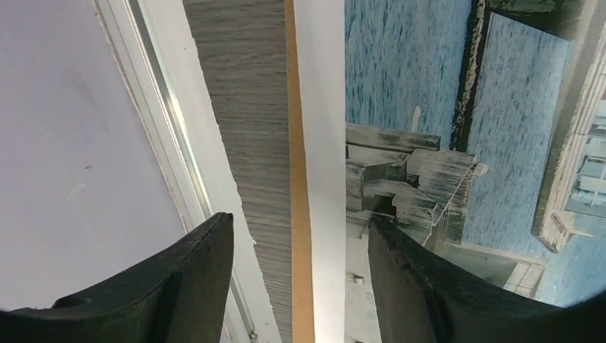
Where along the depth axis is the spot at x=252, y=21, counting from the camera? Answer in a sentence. The spot at x=252, y=21 lies at roughly 12.8 cm from the camera.
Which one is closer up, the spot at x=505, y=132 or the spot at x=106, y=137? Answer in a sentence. For the spot at x=505, y=132 versus the spot at x=106, y=137, closer to the camera is the spot at x=505, y=132.
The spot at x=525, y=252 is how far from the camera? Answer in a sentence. From the lens, the spot at x=525, y=252 is about 13.3 cm away.
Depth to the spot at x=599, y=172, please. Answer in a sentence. From the lens, the spot at x=599, y=172 is about 11.1 cm away.
